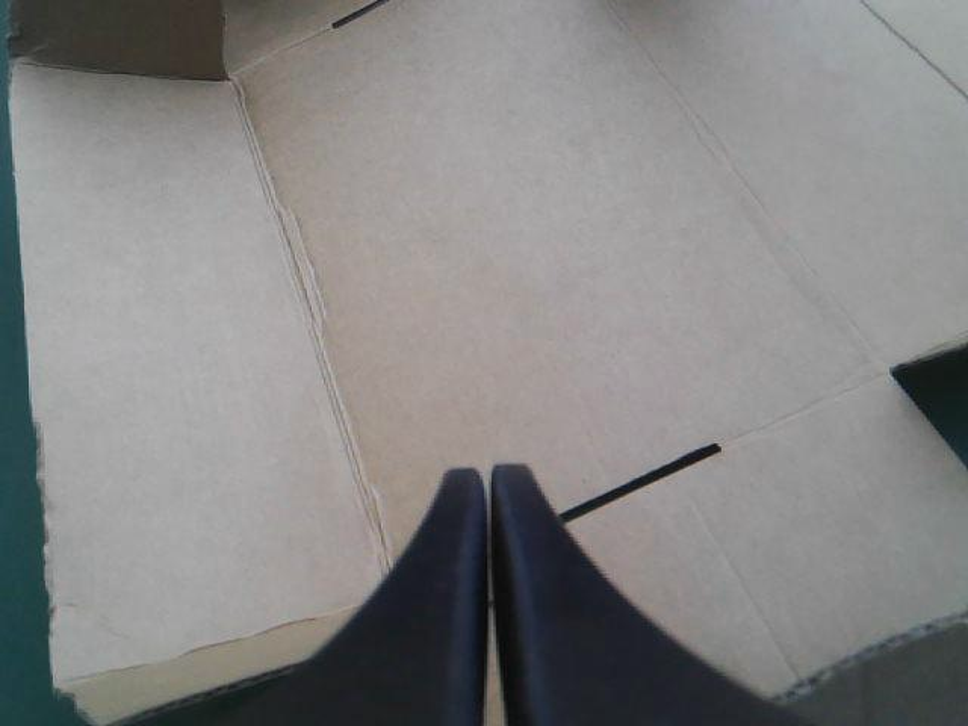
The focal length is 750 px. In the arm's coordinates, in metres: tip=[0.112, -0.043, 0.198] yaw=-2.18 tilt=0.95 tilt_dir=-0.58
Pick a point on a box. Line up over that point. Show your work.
Box: pixel (530, 257)
Spot straight below the gripper: (506, 677)
Error right in the image ~ 0.018 m
Error up in the image ~ 0.170 m
Image right, in the arm's axes = (cos(yaw), sin(yaw)) = (cos(-2.18), sin(-2.18)) = (-0.572, -0.820)
Image up, in the arm's axes = (-sin(yaw), cos(yaw)) = (0.820, -0.572)
Move = error right * image right + error up * image up = 0.018 * (-0.572, -0.820) + 0.170 * (0.820, -0.572) = (0.129, -0.112) m
Target = tip + move = (0.112, -0.043) + (0.129, -0.112) = (0.241, -0.155) m
Distance to move = sqrt(0.129**2 + (-0.112)**2) = 0.171 m
Lined up before the move (within 0.02 m)? 0.171 >= 0.02, so no
